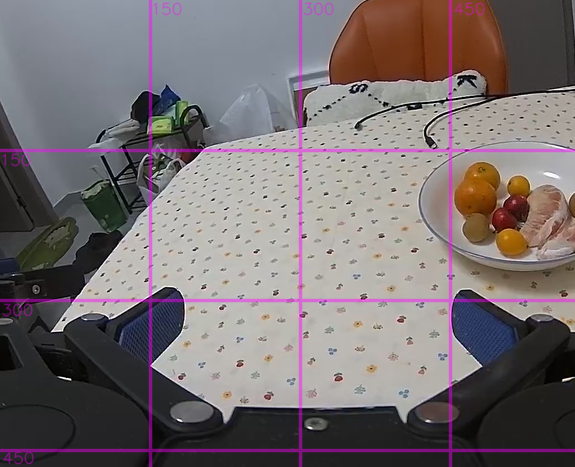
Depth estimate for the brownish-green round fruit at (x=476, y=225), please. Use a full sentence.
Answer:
The distance between the camera and the brownish-green round fruit at (x=476, y=225) comes out to 14.3 in.
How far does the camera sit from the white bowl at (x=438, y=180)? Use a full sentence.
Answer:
Relative to the camera, the white bowl at (x=438, y=180) sits at a depth of 16.7 in.
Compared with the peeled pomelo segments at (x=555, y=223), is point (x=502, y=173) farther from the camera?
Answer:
yes
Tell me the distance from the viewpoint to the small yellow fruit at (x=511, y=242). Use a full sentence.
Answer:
The range from the camera to the small yellow fruit at (x=511, y=242) is 13.1 in.
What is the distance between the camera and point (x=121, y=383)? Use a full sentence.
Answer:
The distance from the camera to point (x=121, y=383) is 2.6 in.
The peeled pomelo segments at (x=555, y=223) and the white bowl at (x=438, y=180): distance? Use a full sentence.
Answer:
Taking depth into account, the peeled pomelo segments at (x=555, y=223) and the white bowl at (x=438, y=180) are 5.4 in apart.
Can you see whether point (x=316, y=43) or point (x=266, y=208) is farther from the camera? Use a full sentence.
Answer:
Of the two, point (x=316, y=43) and point (x=266, y=208), the farther is point (x=316, y=43).
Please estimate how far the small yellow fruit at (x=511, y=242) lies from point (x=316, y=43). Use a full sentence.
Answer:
A straight line from the small yellow fruit at (x=511, y=242) to point (x=316, y=43) would be 67.1 in long.
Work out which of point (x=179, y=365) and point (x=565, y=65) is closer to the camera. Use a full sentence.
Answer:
In the depth comparison of point (x=179, y=365) and point (x=565, y=65), the closer one is point (x=179, y=365).
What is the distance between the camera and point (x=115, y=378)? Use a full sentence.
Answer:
By my estimate, point (x=115, y=378) is 2.7 in from the camera.
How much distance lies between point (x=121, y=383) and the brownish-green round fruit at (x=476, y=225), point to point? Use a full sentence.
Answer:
Going straight from point (x=121, y=383) to the brownish-green round fruit at (x=476, y=225) covers 14.3 in.
